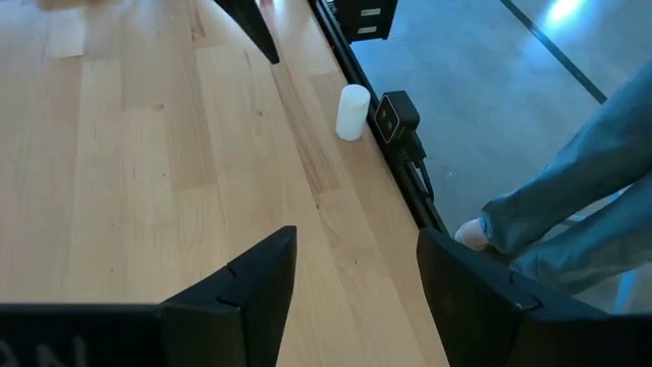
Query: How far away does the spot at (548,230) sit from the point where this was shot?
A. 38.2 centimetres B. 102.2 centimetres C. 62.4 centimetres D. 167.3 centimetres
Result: B
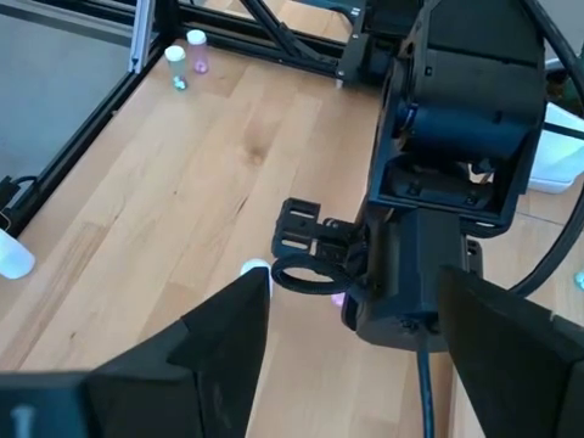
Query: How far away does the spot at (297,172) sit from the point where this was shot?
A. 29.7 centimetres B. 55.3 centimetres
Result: B
